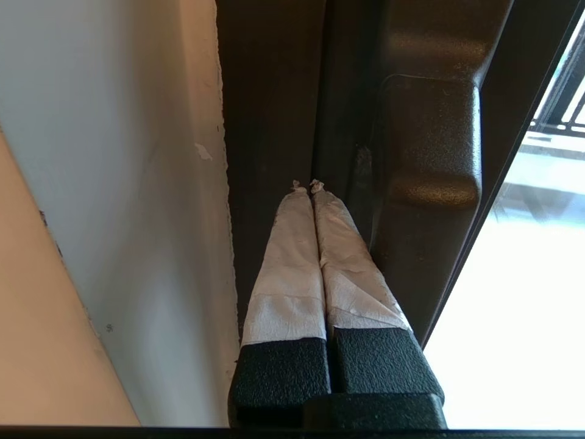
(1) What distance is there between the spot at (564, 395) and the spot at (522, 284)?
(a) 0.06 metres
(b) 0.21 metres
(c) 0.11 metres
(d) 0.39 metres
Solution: d
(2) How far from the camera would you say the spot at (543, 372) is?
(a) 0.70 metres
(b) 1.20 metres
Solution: b
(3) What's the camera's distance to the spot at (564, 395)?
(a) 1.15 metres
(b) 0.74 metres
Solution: a
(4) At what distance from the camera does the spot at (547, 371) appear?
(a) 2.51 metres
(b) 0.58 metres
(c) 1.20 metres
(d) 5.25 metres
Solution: c
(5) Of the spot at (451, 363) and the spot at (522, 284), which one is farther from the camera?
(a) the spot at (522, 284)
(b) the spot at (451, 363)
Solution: a
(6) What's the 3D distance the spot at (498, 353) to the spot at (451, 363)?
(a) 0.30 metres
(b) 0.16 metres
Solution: b
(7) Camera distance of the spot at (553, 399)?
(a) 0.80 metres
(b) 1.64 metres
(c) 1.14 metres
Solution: c
